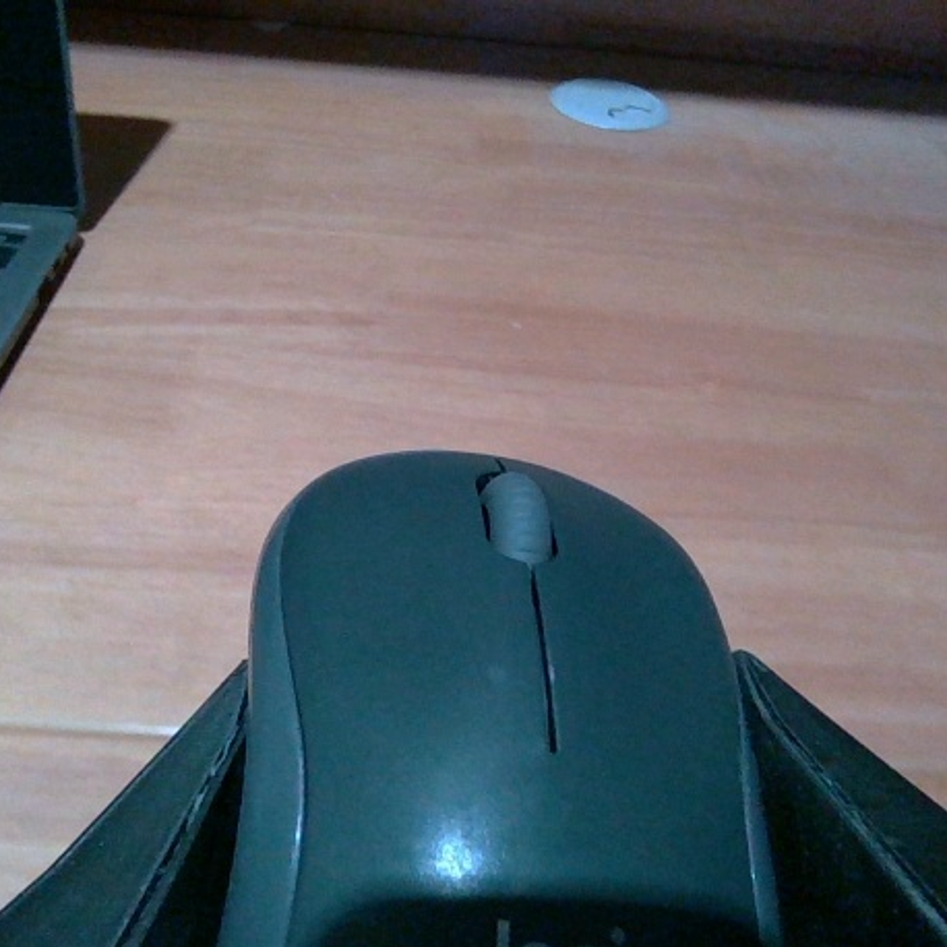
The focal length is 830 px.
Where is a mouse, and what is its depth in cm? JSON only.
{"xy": [486, 799], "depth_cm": 7.1}
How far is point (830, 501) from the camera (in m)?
0.26
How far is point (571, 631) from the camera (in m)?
0.08
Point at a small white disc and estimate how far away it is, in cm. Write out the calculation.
Position in the image: (606, 102)
Edges: (550, 98), (669, 113)
Span in the image = √((669 - 550)² + (113 - 98)²) = 120 px
True span ≈ 6.9 cm
Depth = focal length × true span / span in the image = 830 × 6.9 / 120 = 47.7 cm
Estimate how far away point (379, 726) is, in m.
0.07
